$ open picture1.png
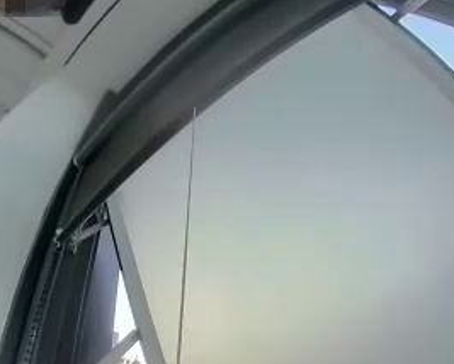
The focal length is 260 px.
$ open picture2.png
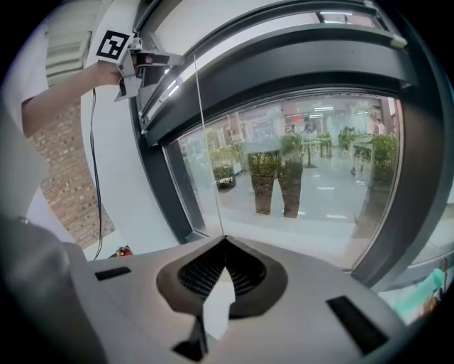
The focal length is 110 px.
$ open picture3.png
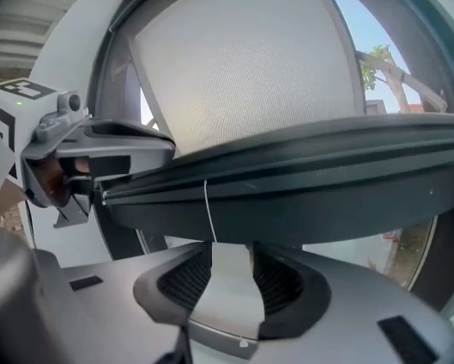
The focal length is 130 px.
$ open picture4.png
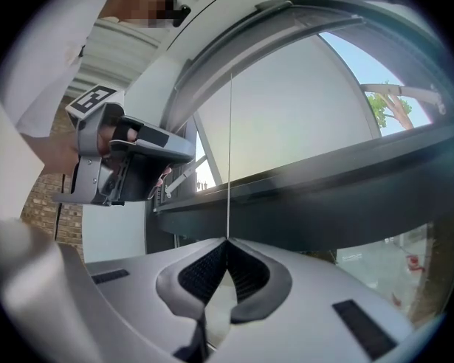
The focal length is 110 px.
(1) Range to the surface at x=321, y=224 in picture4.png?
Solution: 0.092 m
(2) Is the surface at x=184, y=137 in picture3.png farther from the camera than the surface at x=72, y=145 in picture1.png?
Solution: no
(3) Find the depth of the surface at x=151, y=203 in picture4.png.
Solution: 0.394 m
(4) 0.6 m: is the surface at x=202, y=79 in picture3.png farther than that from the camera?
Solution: no
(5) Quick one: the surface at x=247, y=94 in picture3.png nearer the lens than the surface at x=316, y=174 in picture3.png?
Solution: no
